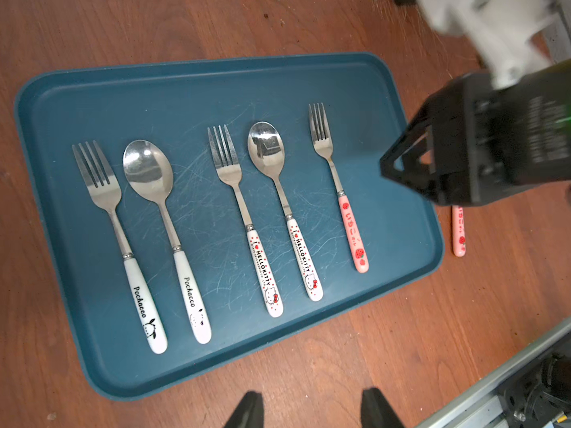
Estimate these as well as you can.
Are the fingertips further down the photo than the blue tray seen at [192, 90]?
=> yes
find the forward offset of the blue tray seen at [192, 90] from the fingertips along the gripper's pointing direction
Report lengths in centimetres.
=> 24.2 centimetres
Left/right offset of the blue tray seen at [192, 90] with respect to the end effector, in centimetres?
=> left: 12.3 centimetres
